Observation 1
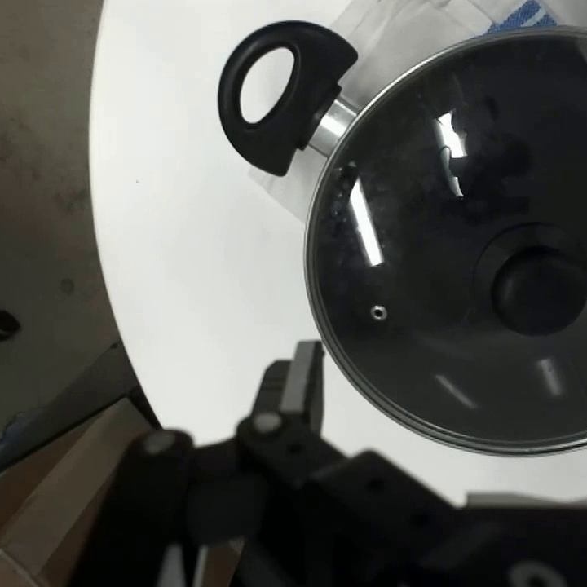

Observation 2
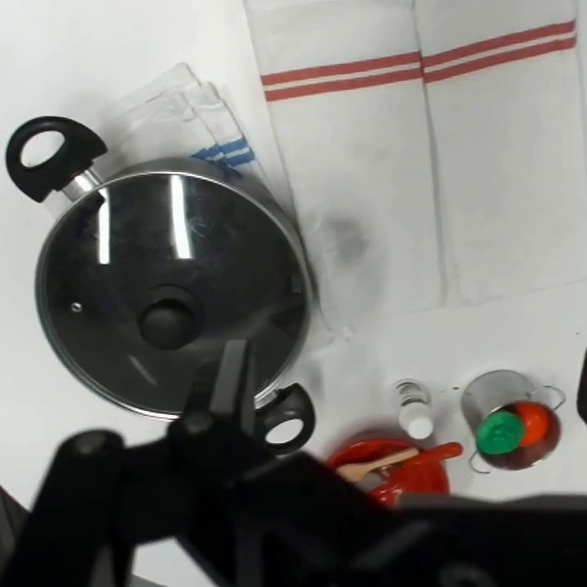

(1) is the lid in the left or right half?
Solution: left
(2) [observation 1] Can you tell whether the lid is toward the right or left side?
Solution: right
